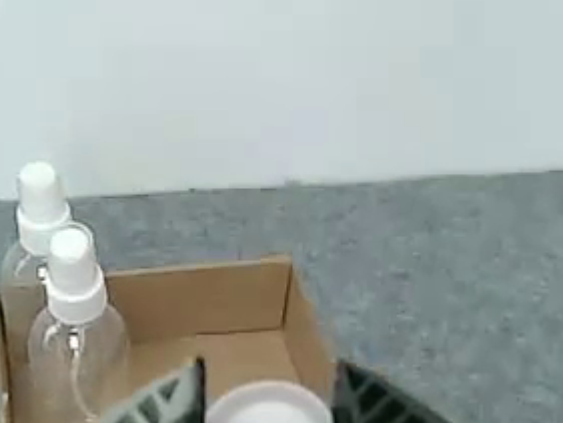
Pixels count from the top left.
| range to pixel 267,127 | 59.9 cm |
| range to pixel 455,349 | 52.6 cm |
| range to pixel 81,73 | 53.7 cm |
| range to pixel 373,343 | 52.2 cm |
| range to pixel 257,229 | 59.0 cm |
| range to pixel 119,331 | 39.0 cm |
